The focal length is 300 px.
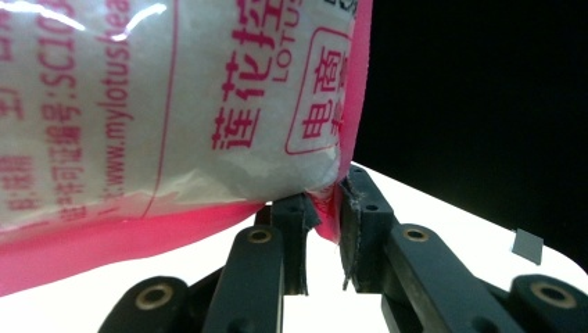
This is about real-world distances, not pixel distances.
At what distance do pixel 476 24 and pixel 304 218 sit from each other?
1.468ft

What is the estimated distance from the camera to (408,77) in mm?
457

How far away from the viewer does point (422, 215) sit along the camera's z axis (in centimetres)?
27.3

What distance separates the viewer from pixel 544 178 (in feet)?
1.251

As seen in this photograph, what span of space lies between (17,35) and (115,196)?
3.2 centimetres

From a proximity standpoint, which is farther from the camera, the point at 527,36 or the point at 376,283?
the point at 527,36

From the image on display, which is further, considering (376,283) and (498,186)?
(498,186)

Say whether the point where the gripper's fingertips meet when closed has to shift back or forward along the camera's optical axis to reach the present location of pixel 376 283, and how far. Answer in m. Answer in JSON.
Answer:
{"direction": "back", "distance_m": 0.033}

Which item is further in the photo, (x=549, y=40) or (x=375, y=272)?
(x=549, y=40)

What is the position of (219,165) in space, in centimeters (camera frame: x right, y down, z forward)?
(-1.7, 0.0, 6.9)

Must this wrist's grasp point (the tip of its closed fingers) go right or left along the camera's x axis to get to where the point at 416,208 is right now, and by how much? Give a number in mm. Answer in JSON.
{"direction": "right", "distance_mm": 105}

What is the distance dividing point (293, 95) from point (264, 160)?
1.7 cm

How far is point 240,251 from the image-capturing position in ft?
0.213

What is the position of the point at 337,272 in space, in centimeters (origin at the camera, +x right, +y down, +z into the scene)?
(2.9, 7.1, 20.1)

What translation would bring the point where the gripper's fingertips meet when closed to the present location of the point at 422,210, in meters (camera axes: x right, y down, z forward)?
(0.110, 0.033, 0.167)

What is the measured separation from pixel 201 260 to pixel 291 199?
0.137 meters

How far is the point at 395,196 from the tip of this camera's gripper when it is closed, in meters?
0.203

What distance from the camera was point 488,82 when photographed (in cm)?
39.9

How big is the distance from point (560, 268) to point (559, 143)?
20.9cm

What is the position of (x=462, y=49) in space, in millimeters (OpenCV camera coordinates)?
(231, -161, 410)

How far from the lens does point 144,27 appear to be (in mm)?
49

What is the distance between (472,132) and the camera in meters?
0.419

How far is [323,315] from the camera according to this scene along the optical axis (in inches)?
6.78

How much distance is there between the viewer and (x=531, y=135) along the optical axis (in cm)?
38.2
